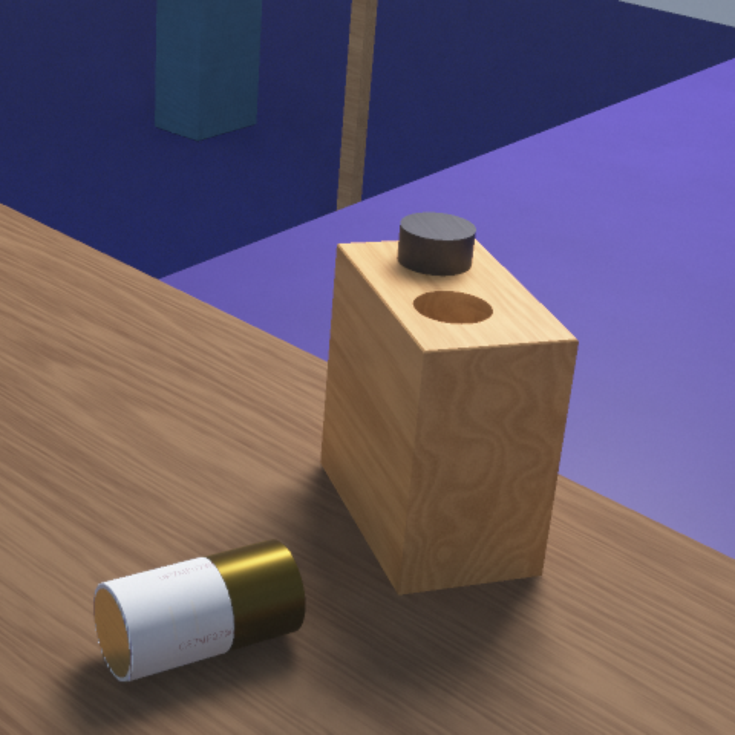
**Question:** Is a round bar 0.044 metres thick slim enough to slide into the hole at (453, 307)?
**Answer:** No.

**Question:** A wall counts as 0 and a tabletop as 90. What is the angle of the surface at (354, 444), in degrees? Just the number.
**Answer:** 0

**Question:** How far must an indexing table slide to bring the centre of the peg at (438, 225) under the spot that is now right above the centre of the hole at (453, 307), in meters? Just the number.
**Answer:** 0.034

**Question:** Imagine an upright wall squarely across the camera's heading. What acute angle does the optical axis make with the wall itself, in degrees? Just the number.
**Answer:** 64

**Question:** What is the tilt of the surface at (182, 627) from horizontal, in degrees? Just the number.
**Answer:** 66

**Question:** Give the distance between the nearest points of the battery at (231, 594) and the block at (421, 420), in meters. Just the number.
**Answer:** 0.036

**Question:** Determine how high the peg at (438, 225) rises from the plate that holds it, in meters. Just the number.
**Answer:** 0.011

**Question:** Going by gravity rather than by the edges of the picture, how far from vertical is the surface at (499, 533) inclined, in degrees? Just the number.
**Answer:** 0

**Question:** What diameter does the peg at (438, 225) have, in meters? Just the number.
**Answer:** 0.023

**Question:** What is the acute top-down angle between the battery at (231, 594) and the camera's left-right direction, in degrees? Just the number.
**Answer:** 31

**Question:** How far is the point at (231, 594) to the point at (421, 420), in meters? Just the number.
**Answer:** 0.069

